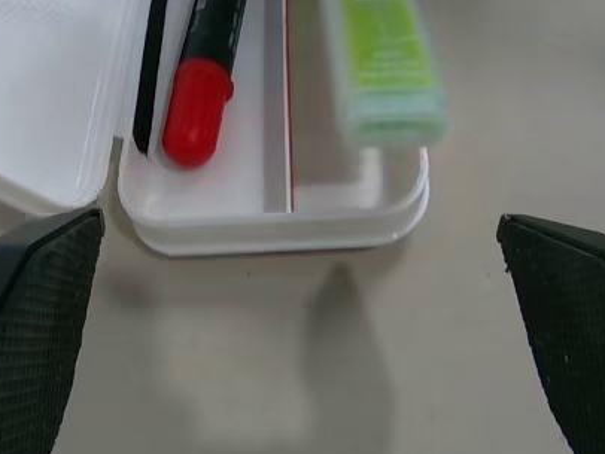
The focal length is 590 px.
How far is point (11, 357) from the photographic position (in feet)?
0.211

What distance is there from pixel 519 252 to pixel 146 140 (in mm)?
115

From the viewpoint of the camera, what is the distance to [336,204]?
0.166 metres

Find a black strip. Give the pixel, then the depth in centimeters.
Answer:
(152, 20), 19.5 centimeters

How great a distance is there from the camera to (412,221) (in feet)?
0.512

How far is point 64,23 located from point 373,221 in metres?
0.105

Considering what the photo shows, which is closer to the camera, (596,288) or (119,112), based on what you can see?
(596,288)

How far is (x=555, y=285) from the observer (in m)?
0.089

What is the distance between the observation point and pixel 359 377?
0.478ft

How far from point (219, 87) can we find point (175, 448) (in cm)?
10.2

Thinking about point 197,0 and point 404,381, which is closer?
point 404,381

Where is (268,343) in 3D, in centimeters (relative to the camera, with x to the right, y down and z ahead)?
(-0.9, 3.0, 15.2)

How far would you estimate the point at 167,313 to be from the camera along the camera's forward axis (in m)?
0.158

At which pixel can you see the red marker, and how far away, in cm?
(209,32), 18.3 cm

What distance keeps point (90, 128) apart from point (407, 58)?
88 mm

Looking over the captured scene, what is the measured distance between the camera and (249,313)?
0.512ft

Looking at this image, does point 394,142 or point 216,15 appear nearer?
point 394,142

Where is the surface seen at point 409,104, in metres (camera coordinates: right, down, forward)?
(0.024, -0.028, 0.136)

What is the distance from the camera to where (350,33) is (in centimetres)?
15.0
